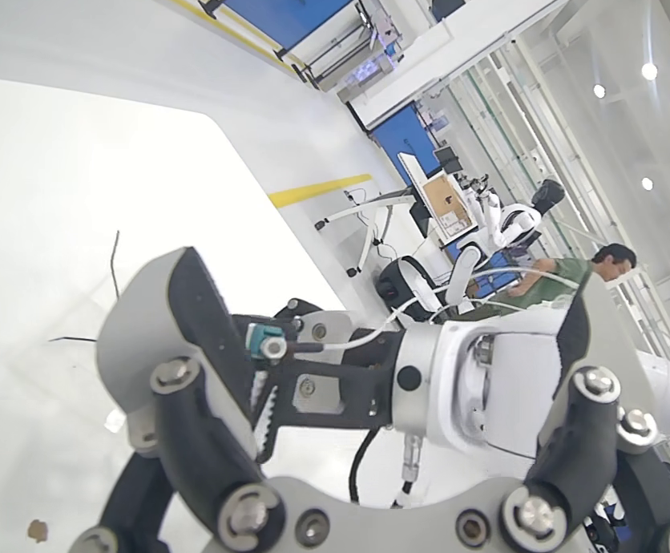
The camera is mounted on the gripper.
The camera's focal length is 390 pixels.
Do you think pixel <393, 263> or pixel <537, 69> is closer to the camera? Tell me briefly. Pixel <393, 263>.
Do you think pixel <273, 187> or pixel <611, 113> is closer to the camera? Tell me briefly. Pixel <273, 187>.
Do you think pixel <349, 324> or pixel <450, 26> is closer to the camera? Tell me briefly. Pixel <349, 324>.
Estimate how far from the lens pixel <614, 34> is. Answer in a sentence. I'd estimate 4.04 metres.
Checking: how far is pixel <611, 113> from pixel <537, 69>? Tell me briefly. 1.23 metres
